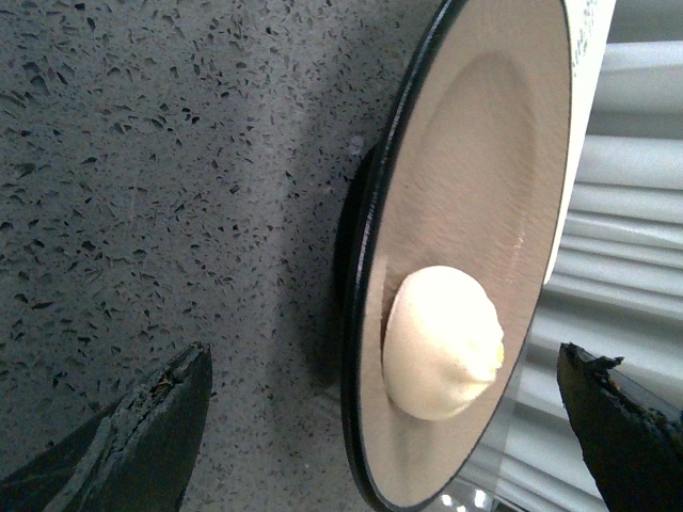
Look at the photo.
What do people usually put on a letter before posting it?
A postage stamp.

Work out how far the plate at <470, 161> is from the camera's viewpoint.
The plate at <470, 161> is at a depth of 0.205m.

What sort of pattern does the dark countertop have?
It is covered in small dark and light speckles.

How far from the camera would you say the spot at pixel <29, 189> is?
As far as I can tell, the spot at pixel <29, 189> is 0.081m from the camera.

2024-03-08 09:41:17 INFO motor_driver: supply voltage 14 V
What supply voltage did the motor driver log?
The motor driver logged a supply voltage of 14 V.

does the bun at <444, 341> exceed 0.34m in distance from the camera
No

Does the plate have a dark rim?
Yes, it does.

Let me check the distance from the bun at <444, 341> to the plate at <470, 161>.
Straight-line distance, the bun at <444, 341> to the plate at <470, 161>: 0.103m.

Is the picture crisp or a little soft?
A little soft and grainy.

